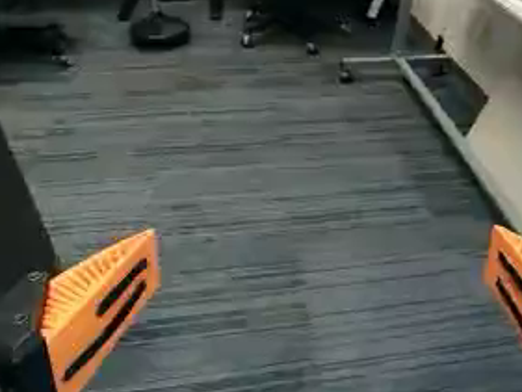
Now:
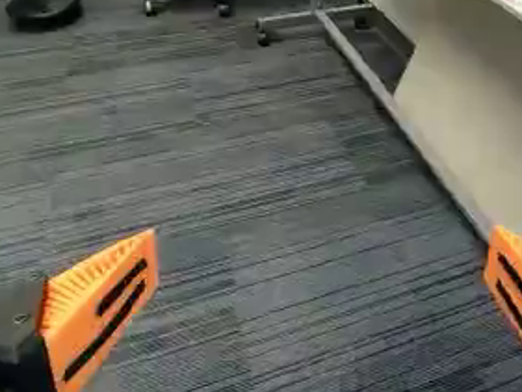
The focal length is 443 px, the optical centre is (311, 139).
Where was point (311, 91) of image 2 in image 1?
[386, 127]
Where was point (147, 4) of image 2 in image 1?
[245, 37]
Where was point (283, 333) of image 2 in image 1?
[348, 333]
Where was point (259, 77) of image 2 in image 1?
[339, 109]
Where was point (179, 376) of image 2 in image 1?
[255, 352]
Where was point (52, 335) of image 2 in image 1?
on the gripper
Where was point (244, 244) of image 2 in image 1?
[318, 251]
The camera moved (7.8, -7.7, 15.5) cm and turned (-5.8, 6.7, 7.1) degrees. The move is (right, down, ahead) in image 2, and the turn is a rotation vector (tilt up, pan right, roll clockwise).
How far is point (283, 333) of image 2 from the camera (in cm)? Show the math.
In image 1: (348, 333)
Lens distortion: small
Without the rotation = (348, 333) rotated by (5.8, -6.7, -7.1) degrees = (316, 278)
Parallax in y = 278 - 333 = -55 px
Pixels from centre = 278 - 139 = 139 px
Depth = (focal length * move down - pixels from centre * move ahead) / parallax = (443 * (-7.7) - 139 * 15.5) / (-55) = (-3411.1 - 2154.5) / (-55) = -5565.6 / (-55) = 101.2 cm
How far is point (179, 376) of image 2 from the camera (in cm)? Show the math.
In image 1: (255, 352)
Lens distortion: small
Without the rotation = (255, 352) rotated by (5.8, -6.7, -7.1) degrees = (229, 311)
Parallax in y = 311 - 376 = -65 px
Pixels from centre = 311 - 139 = 172 px
Depth = (focal length * move down - pixels from centre * move ahead) / parallax = (443 * (-7.7) - 172 * 15.5) / (-65) = (-3411.1 - 2666) / (-65) = -6077.1 / (-65) = 93.5 cm
